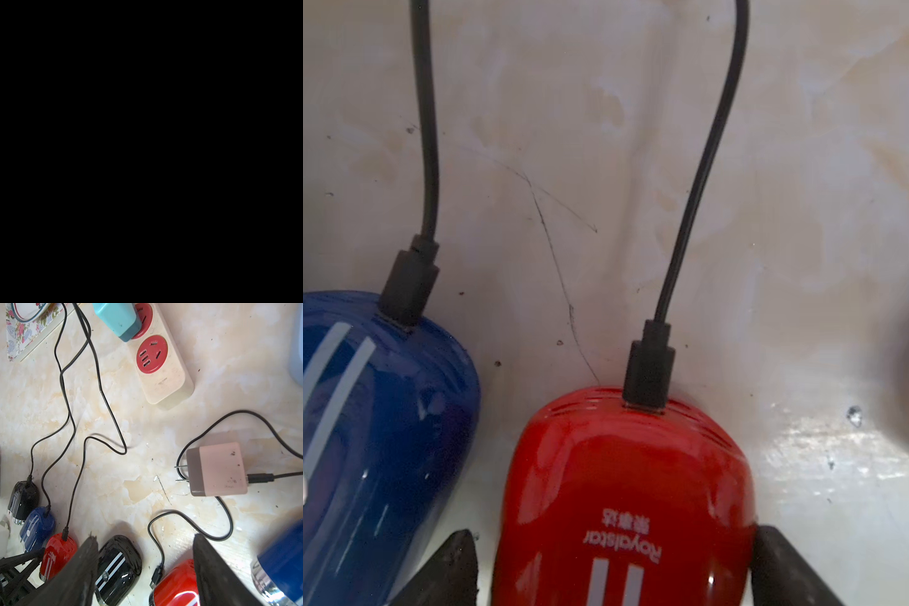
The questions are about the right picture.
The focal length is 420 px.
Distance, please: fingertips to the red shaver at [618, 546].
about 0.019 m
